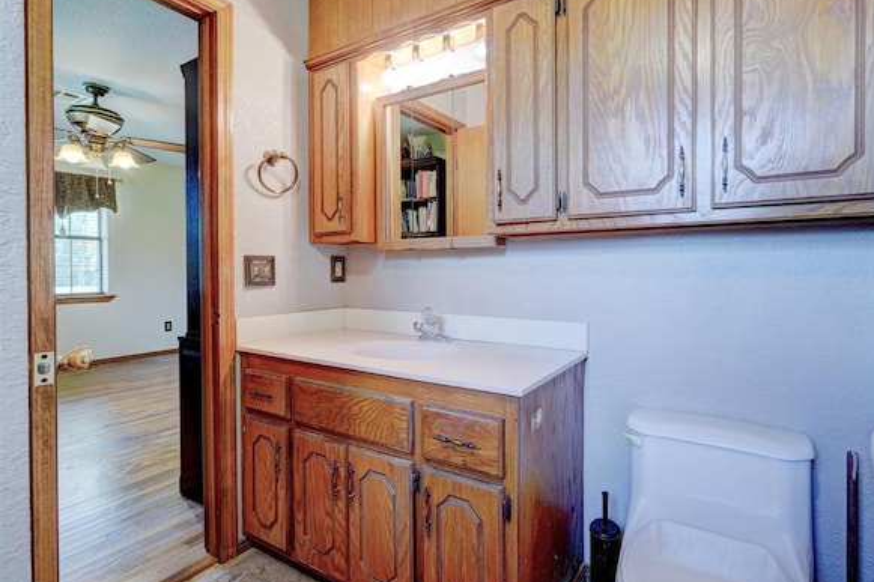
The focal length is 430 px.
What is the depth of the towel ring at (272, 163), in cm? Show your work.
Endpoints: (276, 150), (276, 197)
Actual size ≈ 21.1 cm
Size in pixels = 197 − 150 = 47 px
Distance from the camera = focal length × actual size ÷ size in pixels = 430 × 21.1 ÷ 47 = 193.0 cm
